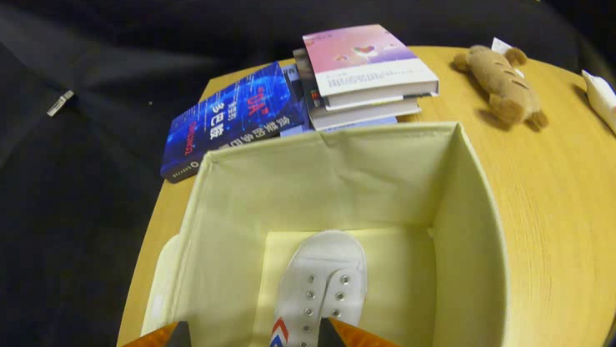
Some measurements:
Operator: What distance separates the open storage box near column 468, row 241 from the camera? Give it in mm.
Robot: Around 169 millimetres.
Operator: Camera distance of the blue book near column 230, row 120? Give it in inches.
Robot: Depth: 17.1 inches.
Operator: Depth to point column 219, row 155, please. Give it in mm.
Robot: It's roughly 212 millimetres from the lens.
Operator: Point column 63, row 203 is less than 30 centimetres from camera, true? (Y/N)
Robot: N
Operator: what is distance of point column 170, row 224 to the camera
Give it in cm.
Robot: Somewhere near 40.4 centimetres.
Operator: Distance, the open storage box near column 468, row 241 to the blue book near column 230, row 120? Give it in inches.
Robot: About 15.3 inches.
